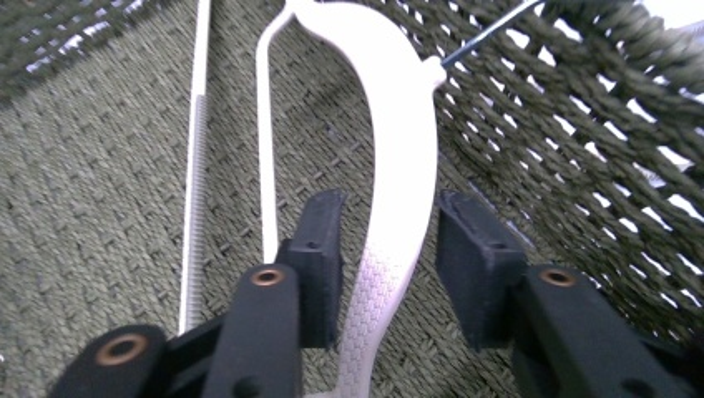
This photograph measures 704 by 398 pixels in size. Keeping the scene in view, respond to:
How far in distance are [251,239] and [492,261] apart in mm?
140

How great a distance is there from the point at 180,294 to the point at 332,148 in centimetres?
10.9

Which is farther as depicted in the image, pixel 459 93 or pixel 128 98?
pixel 128 98

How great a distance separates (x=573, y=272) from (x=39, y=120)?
0.964 feet

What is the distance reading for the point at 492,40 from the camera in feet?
0.378

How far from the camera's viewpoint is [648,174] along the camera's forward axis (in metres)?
0.099

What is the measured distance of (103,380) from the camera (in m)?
0.049

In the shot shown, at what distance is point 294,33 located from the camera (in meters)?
0.227

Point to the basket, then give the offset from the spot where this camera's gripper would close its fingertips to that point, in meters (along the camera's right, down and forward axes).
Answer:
(100,191), offset (-0.155, -0.012, 0.093)

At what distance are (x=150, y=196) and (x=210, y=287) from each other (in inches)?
2.56

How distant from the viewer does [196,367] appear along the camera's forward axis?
6.3cm

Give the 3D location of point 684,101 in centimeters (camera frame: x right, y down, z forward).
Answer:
(7.3, -2.1, 7.9)

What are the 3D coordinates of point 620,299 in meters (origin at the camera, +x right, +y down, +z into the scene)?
(0.108, 0.041, 0.145)

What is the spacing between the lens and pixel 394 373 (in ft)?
0.528

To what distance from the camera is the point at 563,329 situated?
0.057m

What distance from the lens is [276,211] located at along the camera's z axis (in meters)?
0.190

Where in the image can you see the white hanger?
(399, 166)

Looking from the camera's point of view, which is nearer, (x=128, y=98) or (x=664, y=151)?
(x=664, y=151)

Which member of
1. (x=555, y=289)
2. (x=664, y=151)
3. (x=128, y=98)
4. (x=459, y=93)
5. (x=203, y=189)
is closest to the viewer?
(x=555, y=289)
